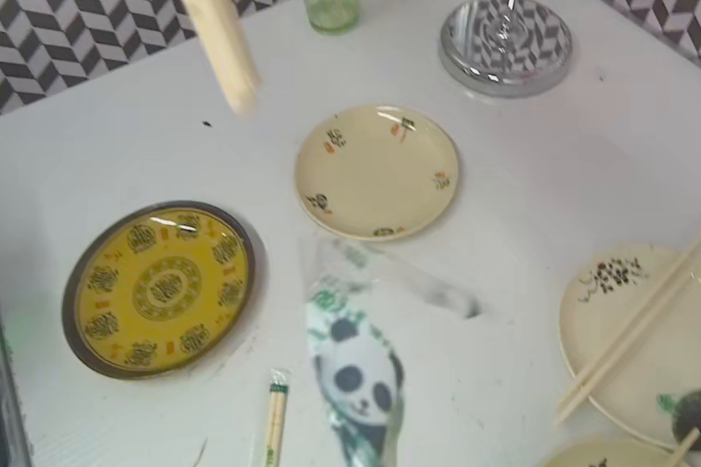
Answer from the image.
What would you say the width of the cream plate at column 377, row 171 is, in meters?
0.157

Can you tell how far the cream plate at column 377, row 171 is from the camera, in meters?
0.531

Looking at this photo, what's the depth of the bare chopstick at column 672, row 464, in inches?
14.5

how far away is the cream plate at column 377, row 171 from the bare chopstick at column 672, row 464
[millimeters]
317

